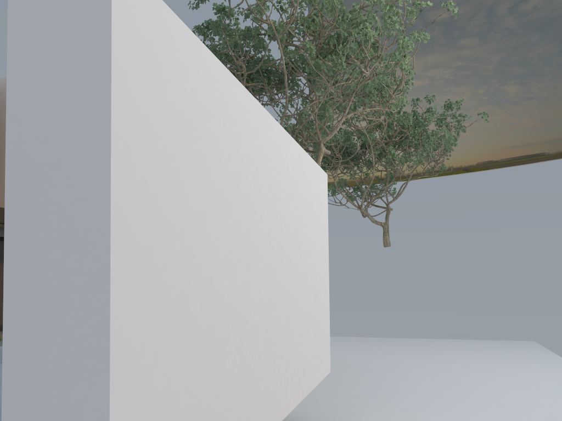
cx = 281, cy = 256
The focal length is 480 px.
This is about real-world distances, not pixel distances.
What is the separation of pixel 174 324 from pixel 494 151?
17268 mm

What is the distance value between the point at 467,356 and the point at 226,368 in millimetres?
9183

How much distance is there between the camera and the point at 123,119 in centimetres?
186

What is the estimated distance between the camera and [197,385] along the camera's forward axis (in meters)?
2.41

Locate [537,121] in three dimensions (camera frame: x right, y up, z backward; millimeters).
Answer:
(8513, 4479, -16076)

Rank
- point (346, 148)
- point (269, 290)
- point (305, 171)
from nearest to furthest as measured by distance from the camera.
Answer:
1. point (269, 290)
2. point (305, 171)
3. point (346, 148)

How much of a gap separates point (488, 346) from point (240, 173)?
427 inches

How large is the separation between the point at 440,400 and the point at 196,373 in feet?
17.7

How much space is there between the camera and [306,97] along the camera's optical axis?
29.0 ft

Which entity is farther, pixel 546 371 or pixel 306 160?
pixel 546 371

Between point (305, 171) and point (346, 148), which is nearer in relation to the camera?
point (305, 171)

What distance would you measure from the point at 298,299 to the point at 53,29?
9.80 feet

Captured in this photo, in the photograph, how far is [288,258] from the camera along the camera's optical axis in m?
4.07

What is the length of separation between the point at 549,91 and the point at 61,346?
58.9 ft

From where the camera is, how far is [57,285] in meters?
1.82

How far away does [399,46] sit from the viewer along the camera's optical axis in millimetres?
7323

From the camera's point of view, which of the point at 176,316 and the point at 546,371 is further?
the point at 546,371

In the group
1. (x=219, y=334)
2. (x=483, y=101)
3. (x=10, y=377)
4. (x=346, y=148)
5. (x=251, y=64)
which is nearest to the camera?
(x=10, y=377)

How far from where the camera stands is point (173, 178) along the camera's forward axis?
7.27ft

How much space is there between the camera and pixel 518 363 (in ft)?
31.7

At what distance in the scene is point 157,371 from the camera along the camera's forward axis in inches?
80.8

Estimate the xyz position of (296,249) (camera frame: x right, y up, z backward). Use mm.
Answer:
(140, 64, -4341)

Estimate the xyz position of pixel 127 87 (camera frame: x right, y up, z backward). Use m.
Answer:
(-0.60, 0.66, -1.89)
